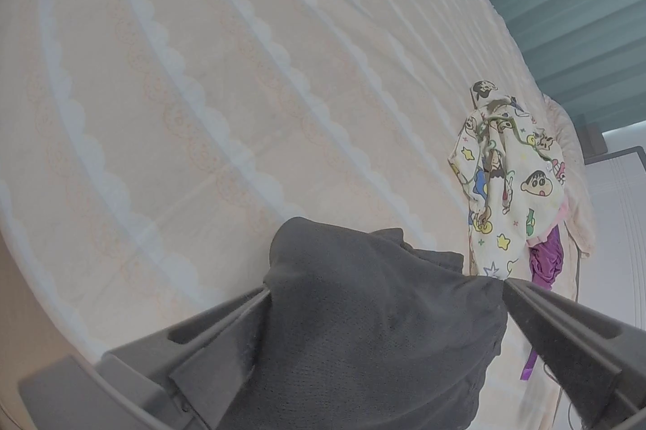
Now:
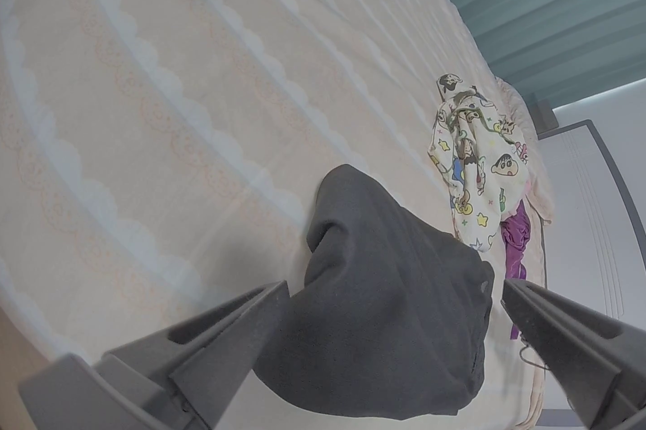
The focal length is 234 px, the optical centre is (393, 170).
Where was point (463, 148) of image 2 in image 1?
[490, 160]
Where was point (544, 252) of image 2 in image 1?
[577, 287]
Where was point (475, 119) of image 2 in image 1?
[507, 129]
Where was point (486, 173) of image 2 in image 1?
[514, 190]
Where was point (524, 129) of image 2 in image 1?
[569, 150]
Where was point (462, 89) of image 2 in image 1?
[496, 97]
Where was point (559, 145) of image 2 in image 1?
[606, 172]
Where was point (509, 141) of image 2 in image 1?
[544, 157]
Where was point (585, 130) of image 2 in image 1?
[635, 157]
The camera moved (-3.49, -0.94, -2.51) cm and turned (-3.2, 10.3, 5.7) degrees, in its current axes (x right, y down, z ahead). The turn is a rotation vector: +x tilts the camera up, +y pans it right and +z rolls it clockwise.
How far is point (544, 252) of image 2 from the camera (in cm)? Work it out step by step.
Match in image 1: (577, 287)
Lens distortion: too large to triangulate
Depth ≈ 85.4 cm
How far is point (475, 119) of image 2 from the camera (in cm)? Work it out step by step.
Match in image 1: (507, 129)
Lens distortion: too large to triangulate
Depth ≈ 37.4 cm
